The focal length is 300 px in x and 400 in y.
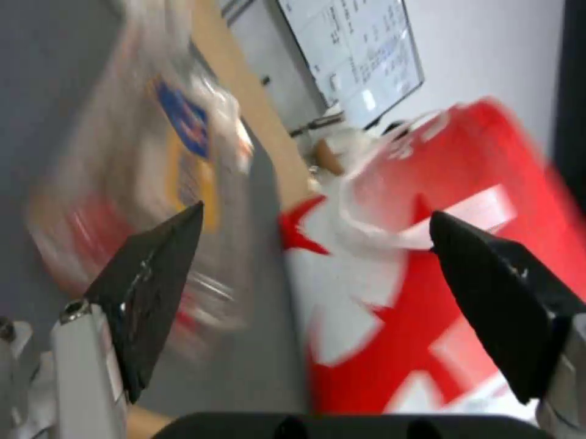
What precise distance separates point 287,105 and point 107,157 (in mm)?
3573

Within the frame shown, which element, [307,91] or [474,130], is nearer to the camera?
[474,130]

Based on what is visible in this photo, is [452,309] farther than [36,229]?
Yes

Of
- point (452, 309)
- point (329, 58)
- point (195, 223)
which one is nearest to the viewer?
point (195, 223)

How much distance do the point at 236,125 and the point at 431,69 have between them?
3309 mm

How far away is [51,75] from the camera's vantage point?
0.609 feet

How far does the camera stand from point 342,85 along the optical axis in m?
3.405

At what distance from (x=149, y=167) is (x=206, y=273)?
0.262ft

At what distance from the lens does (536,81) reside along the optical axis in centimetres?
321.0

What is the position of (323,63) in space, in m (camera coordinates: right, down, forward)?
(0.343, -1.293, 3.218)

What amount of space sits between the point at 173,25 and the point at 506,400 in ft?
1.382

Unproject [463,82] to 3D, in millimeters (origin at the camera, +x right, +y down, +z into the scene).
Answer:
(1843, -1129, 3185)

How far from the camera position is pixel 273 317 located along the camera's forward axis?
335mm

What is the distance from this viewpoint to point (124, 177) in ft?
0.691

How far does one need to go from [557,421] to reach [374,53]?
346.6cm

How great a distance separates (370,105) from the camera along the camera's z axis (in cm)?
353.4

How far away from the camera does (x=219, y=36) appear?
0.595m

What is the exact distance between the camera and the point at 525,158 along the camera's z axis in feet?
0.829

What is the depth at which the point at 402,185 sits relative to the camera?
0.319 m

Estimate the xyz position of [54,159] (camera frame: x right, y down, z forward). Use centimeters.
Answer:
(-13.5, -2.7, 16.7)

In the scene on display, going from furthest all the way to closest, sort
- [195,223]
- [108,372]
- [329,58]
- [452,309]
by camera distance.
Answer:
[329,58]
[452,309]
[195,223]
[108,372]

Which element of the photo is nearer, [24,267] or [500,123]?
[24,267]
